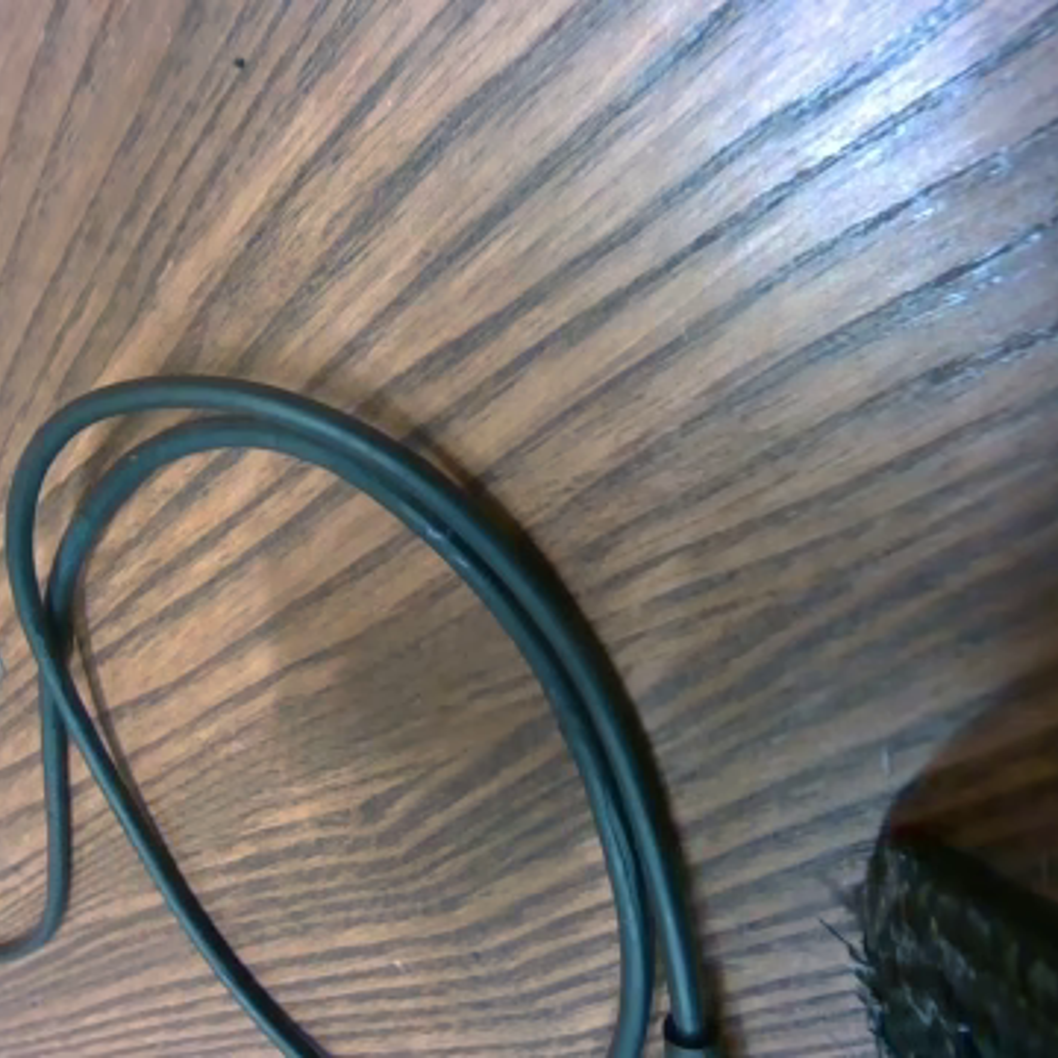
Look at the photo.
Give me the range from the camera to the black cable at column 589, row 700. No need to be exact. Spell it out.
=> one hundred seven millimetres
